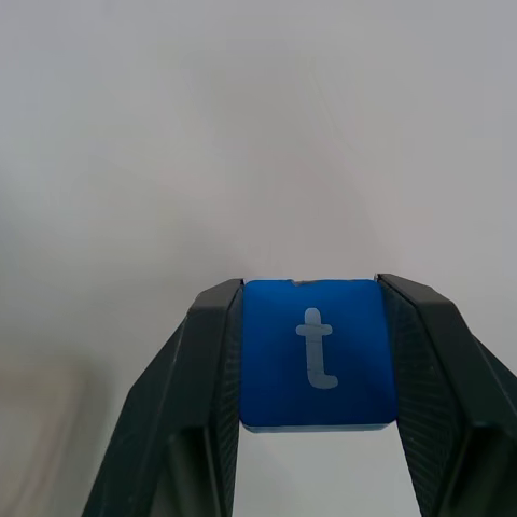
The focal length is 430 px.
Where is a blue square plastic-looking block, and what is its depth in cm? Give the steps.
Location: (318, 368)
Edges: (318, 281), (318, 428)
Size in the image = 428 - 281 = 147 px
Real size: about 3.3 cm
Distance = focal length * real size / size in the image = 430 * 3.3 / 147 = 9.7 cm
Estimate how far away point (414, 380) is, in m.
0.075
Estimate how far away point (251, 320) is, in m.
0.097
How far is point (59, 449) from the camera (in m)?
0.112
